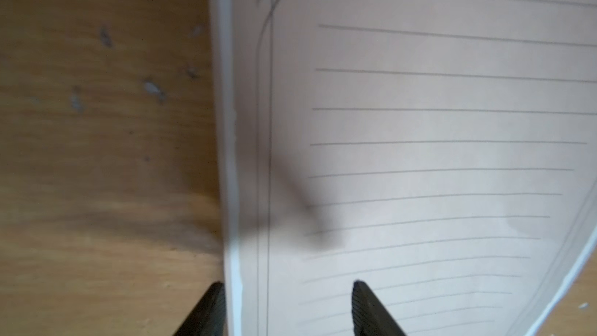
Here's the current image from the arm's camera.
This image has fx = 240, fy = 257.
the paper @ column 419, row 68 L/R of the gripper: Right.
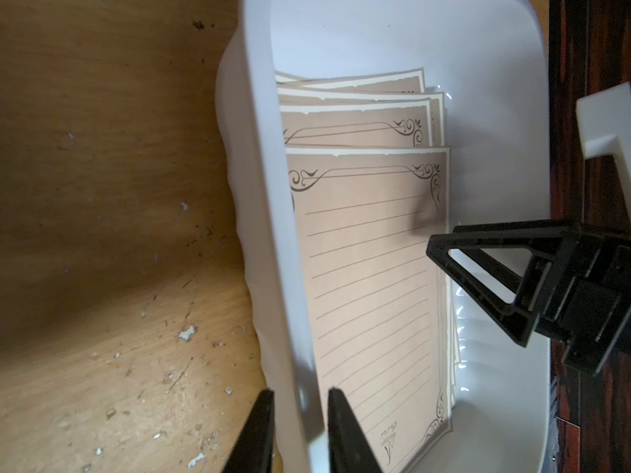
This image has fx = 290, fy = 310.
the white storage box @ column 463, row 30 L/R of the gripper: Right.
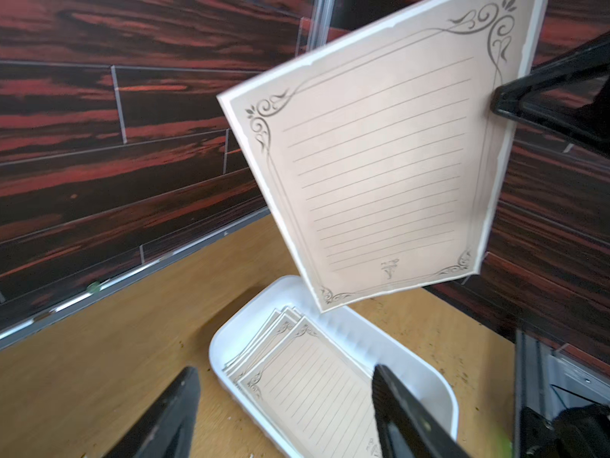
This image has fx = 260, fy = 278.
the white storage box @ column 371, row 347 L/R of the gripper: Right.
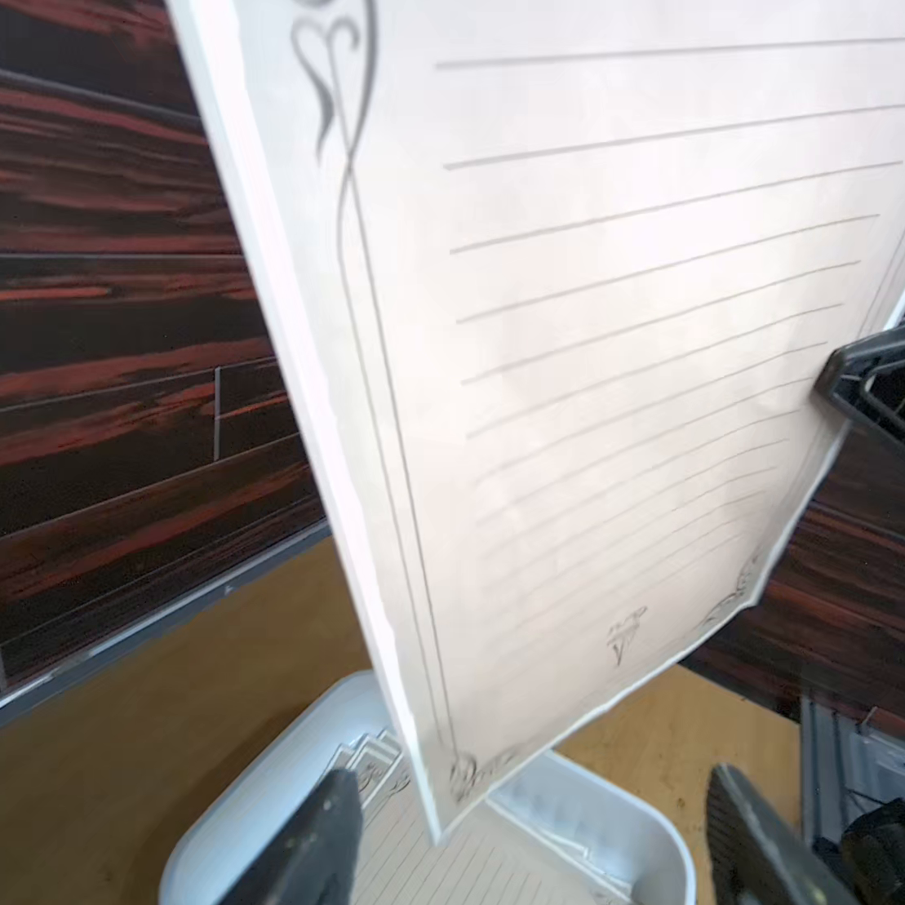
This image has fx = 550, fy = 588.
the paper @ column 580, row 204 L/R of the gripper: Right.
